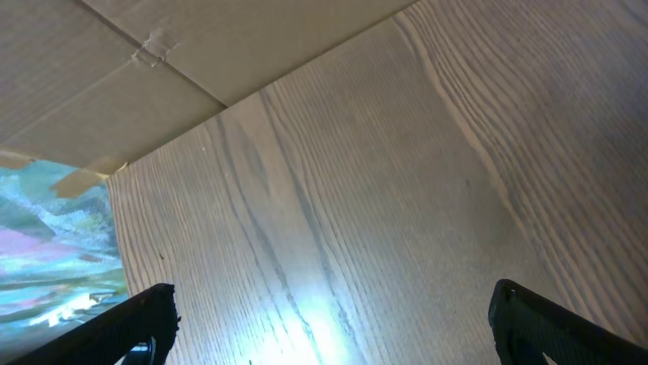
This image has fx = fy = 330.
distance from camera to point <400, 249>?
0.338 meters.
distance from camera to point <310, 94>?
0.405 meters.
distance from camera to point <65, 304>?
0.497 meters.
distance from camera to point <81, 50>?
0.286 meters.
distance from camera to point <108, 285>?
0.493 meters.
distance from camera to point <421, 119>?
0.362 meters.
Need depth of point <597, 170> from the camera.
0.308 meters.
